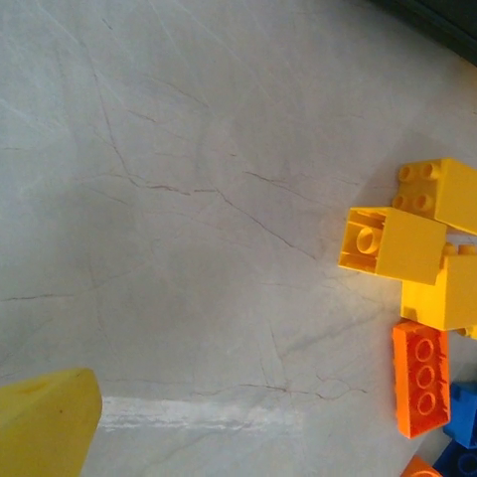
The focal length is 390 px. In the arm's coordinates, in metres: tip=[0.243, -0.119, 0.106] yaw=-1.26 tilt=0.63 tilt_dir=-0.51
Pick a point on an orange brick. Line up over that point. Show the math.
Orange brick: pixel (420, 378)
Spot straight below the gripper: (196, 313)
Offset right in the image ≈ 0.126 m
Offset up in the image ≈ -0.050 m
Image right, in the arm's axes = (cos(yaw), sin(yaw)) = (cos(-1.26), sin(-1.26)) = (0.306, -0.952)
Image up, in the arm's axes = (-sin(yaw), cos(yaw)) = (0.952, 0.306)
Move = offset right * image right + offset up * image up = 0.126 * (0.306, -0.952) + (-0.050) * (0.952, 0.306) = (-0.009, -0.135) m
Target = tip + move = (0.243, -0.119) + (-0.009, -0.135) = (0.234, -0.254) m
Distance to move = sqrt((-0.009)^2 + (-0.135)^2) = 0.135 m
Already lined up (within 0.02 m)? 0.135 >= 0.02, so no
